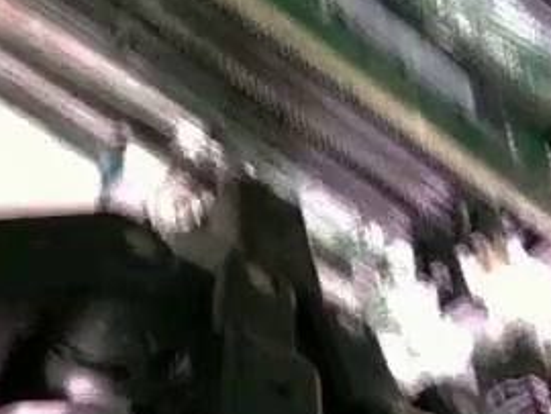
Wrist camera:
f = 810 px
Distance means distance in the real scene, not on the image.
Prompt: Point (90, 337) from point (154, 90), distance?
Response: about 57 mm

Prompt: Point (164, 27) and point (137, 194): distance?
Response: about 35 mm

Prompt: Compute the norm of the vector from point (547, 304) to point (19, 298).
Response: about 123 mm

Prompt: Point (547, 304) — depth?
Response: about 178 mm

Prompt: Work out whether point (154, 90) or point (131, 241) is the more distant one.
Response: point (154, 90)

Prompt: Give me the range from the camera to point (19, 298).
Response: about 93 mm

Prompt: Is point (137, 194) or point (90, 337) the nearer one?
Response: point (90, 337)

